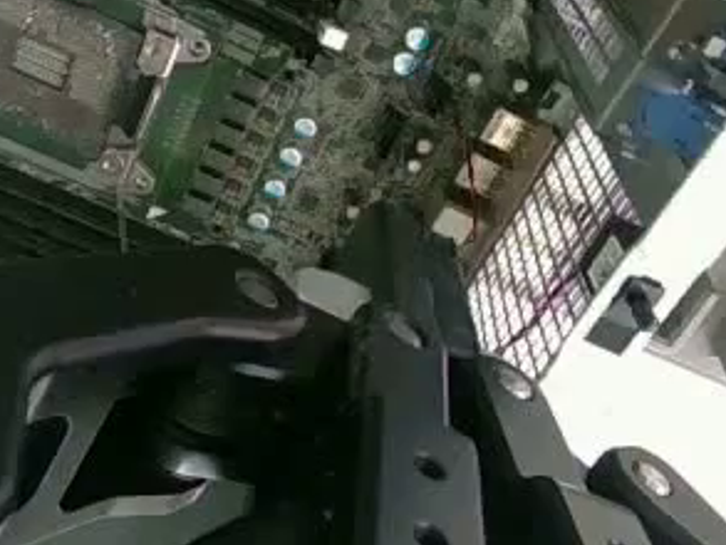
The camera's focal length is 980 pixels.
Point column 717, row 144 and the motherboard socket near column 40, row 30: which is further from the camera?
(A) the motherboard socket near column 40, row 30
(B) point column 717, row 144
A
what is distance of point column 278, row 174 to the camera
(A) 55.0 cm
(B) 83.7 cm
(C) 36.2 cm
C
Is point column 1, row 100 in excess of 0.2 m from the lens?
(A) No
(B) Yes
B
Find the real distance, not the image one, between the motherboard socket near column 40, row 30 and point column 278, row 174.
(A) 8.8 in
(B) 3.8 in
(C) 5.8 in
B
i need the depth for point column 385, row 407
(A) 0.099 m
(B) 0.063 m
A
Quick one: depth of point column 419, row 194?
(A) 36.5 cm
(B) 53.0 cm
A
